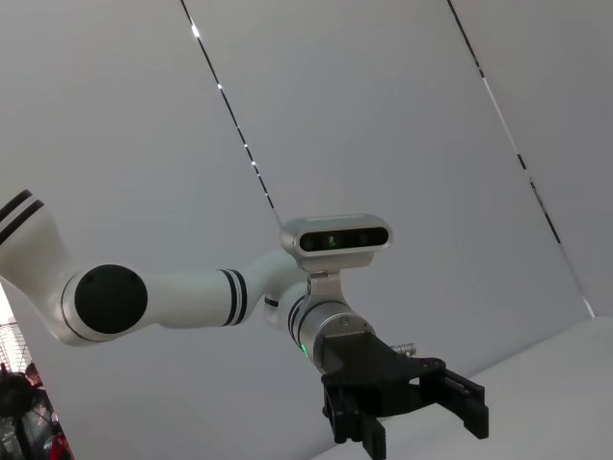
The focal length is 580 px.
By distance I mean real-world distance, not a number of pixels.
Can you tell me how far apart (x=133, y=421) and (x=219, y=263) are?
0.890 ft

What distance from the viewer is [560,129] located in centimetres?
83.7

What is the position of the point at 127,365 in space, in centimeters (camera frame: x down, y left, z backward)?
(20.7, 27.4, -90.4)

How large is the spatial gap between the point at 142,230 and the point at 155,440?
31.9 centimetres

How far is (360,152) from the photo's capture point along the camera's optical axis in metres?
0.938

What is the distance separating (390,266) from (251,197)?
0.250m

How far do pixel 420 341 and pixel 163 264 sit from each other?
0.425 metres

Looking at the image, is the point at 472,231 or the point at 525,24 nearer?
the point at 525,24

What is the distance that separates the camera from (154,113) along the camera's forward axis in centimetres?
91.3

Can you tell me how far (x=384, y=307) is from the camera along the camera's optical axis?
3.074ft

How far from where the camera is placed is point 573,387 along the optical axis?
705mm

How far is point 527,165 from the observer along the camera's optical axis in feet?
3.101

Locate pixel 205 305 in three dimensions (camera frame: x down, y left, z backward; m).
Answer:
(0.071, 0.095, -0.551)

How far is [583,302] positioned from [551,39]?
1.391 feet

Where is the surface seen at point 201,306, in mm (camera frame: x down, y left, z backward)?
(72, 98, -549)

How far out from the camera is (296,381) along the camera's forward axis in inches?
36.23

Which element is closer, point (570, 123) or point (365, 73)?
point (570, 123)

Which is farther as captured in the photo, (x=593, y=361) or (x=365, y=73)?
(x=365, y=73)

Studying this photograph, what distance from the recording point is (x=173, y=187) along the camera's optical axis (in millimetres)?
910

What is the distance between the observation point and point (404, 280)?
94.0cm

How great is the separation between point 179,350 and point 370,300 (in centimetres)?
30.9
